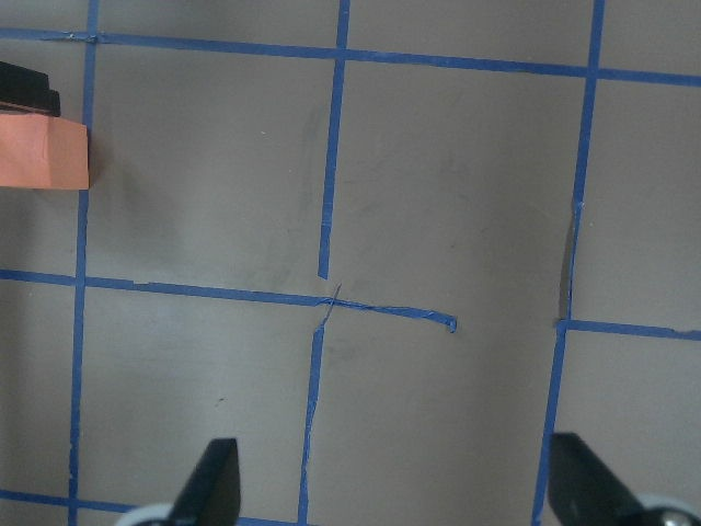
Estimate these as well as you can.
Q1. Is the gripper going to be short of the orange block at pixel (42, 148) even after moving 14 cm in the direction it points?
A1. yes

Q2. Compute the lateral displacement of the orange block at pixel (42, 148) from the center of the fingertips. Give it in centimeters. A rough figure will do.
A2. left by 28 cm

